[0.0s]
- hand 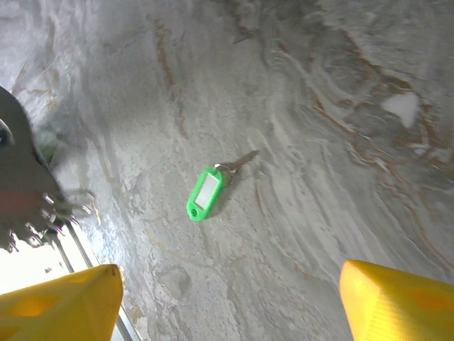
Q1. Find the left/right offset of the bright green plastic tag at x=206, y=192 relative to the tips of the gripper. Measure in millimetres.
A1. 19 left

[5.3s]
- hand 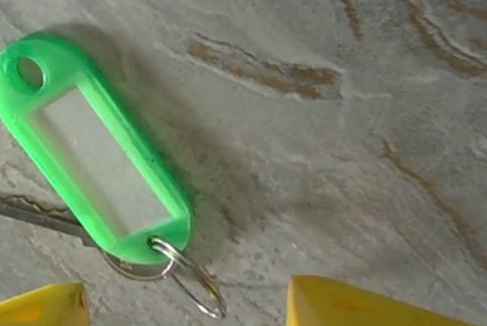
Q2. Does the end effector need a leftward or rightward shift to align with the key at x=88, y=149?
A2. left

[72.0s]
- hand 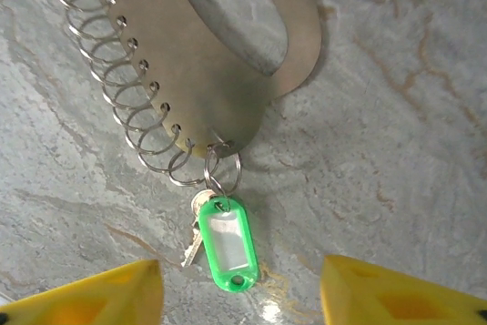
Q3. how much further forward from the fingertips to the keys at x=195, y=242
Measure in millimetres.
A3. 62

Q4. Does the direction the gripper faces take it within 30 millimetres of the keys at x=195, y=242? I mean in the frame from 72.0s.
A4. No

